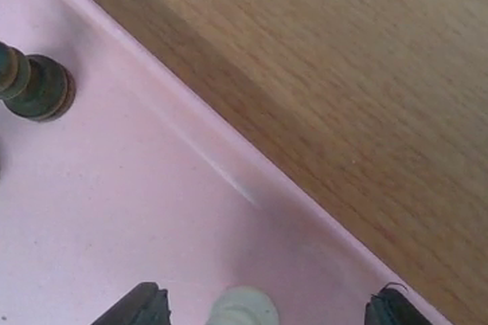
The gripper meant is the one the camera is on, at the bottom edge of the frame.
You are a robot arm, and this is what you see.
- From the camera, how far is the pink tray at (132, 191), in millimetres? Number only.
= 125
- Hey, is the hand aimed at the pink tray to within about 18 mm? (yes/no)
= no
